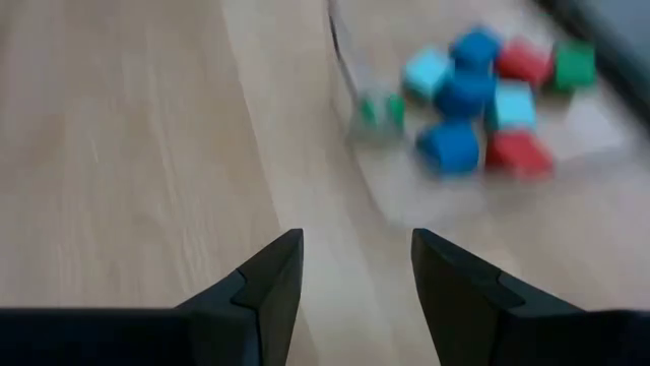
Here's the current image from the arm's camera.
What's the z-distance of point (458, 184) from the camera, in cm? 23.9 centimetres
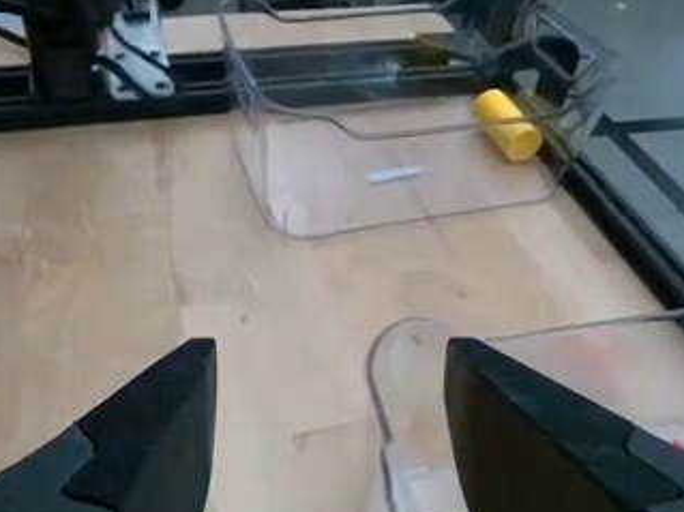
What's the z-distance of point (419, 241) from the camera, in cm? 48.7 centimetres
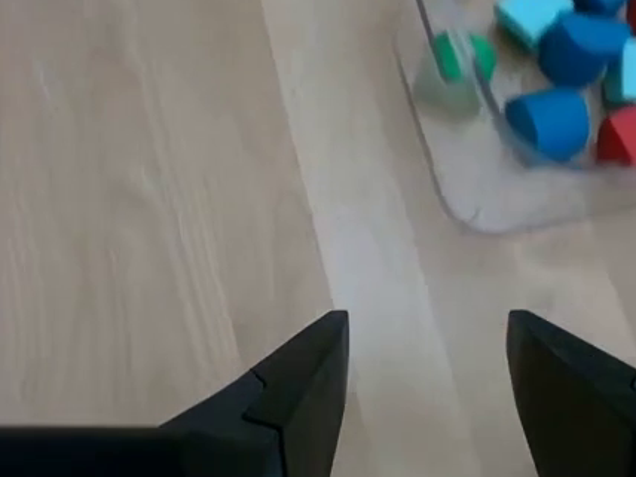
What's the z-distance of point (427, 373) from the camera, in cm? 22.0 centimetres
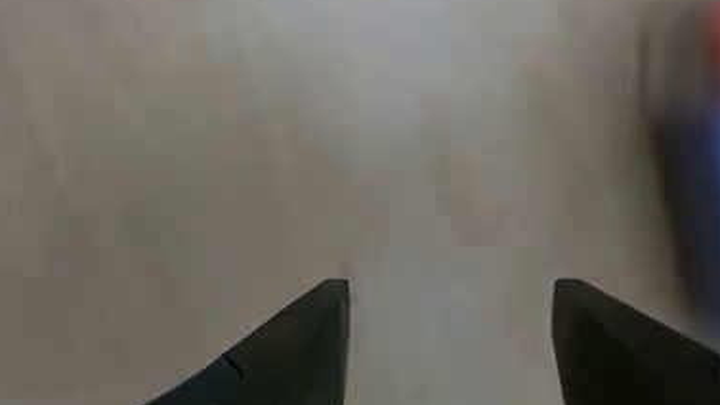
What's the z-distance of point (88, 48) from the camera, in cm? 16.1 centimetres
